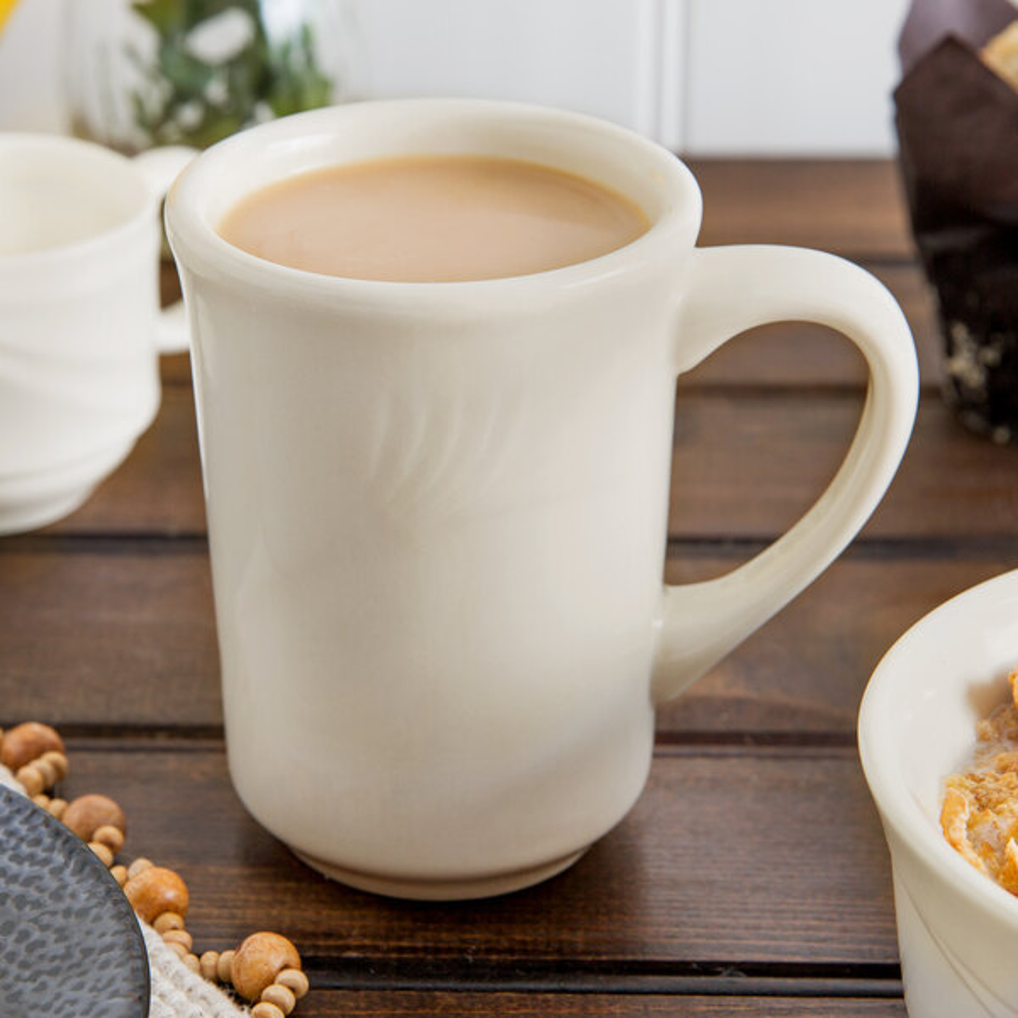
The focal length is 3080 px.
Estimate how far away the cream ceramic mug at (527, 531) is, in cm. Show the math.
Edge pixels: (507, 104), (507, 893)
Actual size ~ 12.3 cm
Size in pixels = 893 - 104 = 789 px
Distance from the camera = focal length * actual size / size in pixels = 3080 * 12.3 / 789 = 48.0 cm
